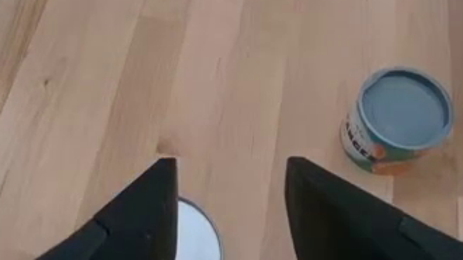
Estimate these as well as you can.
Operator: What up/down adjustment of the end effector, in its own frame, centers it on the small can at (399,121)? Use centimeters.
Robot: 6.5 cm down
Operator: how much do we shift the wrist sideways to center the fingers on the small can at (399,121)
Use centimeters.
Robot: 13.9 cm right
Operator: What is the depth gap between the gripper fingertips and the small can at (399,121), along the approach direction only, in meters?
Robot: About 0.202 m
